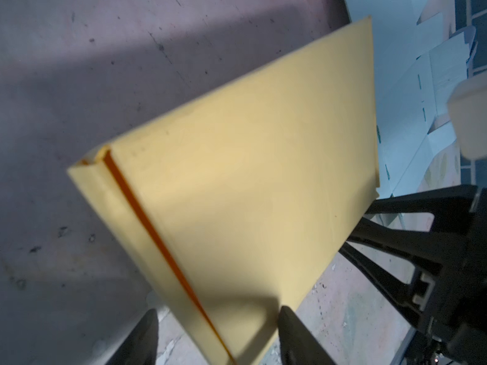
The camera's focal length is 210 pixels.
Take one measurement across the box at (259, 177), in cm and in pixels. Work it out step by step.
Real span ≈ 9.5 cm
Opposite edges: (216, 89), (312, 286)
Span in pixels = √((312 - 216)² + (286 - 89)²) = 219 px
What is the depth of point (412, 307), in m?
0.13
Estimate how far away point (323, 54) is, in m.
0.10
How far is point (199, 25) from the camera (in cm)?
11.7
